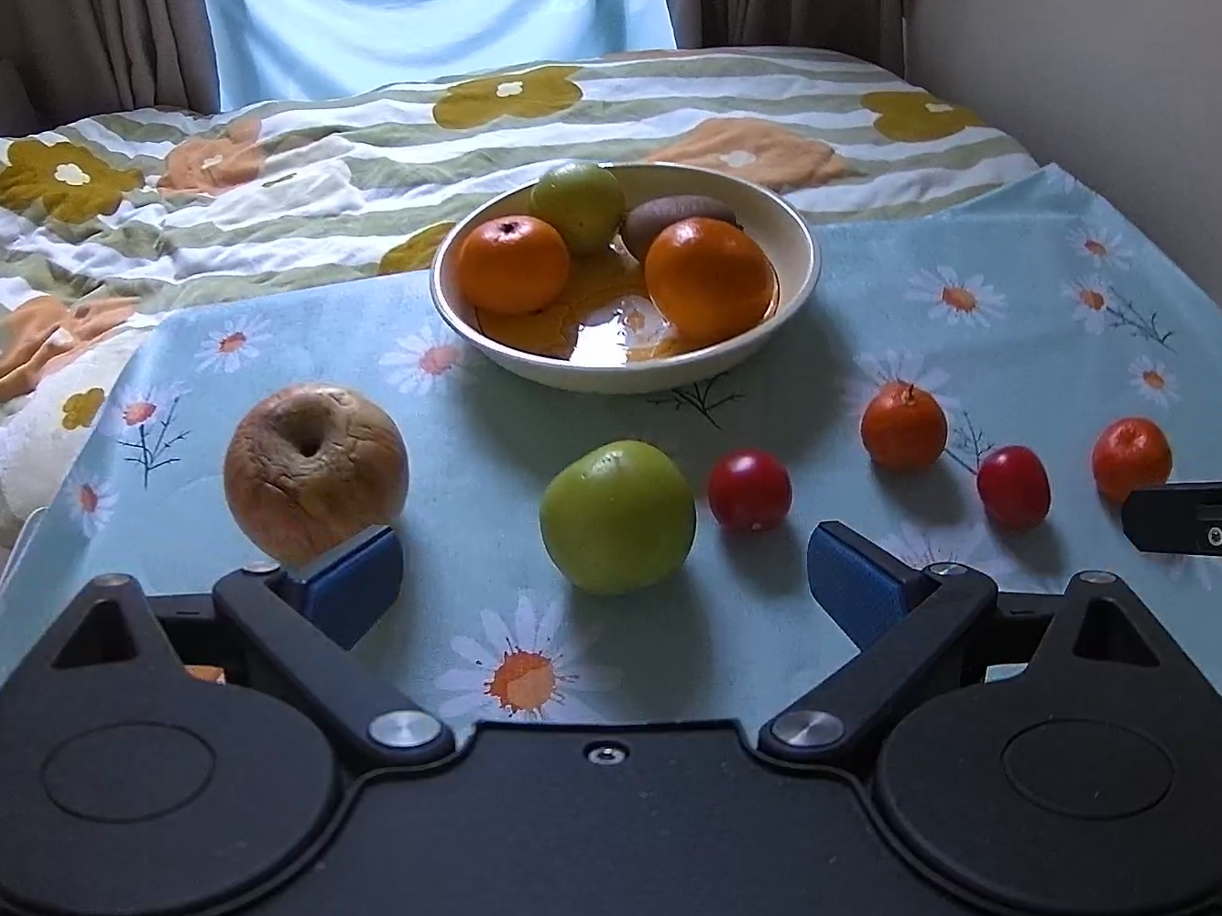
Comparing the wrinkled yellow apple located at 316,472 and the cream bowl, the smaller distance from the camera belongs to the wrinkled yellow apple.
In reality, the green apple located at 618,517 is 5.2 cm wide.
